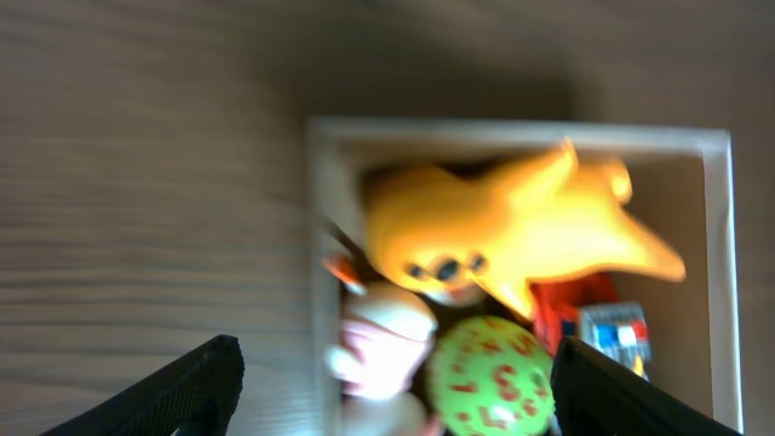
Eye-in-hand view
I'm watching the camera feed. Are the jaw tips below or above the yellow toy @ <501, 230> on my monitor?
Below
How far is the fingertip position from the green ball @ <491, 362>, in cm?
11.7 centimeters
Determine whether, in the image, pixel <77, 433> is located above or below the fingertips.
Below
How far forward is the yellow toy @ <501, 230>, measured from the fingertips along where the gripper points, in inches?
3.6 inches
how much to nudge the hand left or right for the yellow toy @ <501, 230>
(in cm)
Right 5.2 centimeters
